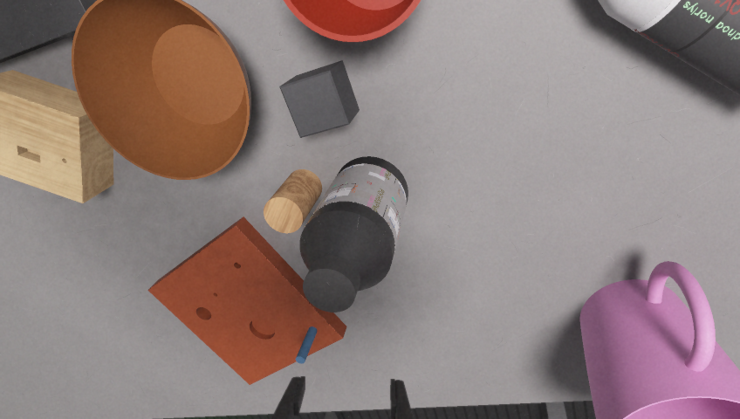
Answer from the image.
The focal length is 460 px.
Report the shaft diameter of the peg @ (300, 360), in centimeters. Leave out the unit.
0.8
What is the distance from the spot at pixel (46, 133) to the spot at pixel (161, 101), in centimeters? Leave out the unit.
9.0
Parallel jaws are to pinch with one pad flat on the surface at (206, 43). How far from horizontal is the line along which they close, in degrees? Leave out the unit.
90
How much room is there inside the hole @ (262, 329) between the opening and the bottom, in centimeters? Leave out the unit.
0.6
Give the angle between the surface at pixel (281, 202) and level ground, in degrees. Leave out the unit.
0
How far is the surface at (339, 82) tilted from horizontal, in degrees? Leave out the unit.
90
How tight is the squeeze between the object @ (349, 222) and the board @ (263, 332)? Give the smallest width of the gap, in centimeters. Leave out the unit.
7.9
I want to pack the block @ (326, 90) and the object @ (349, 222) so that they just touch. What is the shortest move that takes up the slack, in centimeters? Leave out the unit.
3.5
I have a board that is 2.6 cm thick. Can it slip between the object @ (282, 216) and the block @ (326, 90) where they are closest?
Yep
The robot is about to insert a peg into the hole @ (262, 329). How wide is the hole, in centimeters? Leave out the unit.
2.5
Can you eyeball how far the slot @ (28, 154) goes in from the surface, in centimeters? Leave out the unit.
0.9
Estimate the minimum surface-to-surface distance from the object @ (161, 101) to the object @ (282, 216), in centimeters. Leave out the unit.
3.7
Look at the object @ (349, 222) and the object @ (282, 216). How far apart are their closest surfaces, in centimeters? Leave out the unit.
1.0
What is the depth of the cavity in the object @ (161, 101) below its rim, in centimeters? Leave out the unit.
4.8
